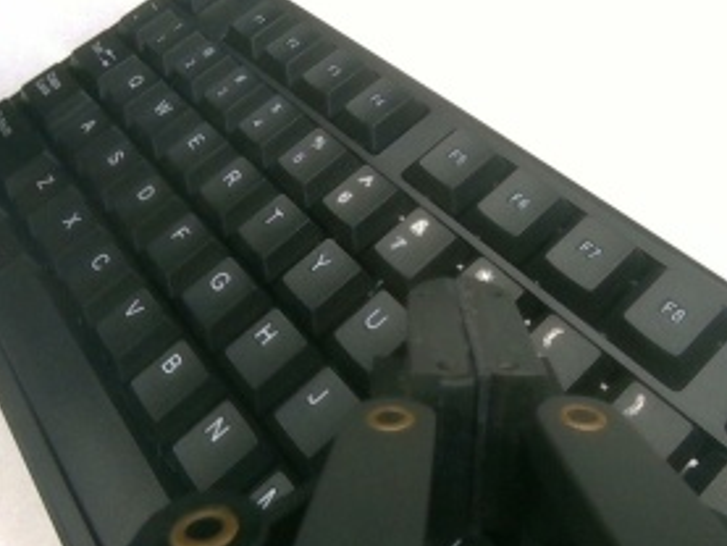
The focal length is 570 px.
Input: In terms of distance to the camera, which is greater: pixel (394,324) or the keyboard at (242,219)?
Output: It's the keyboard at (242,219).
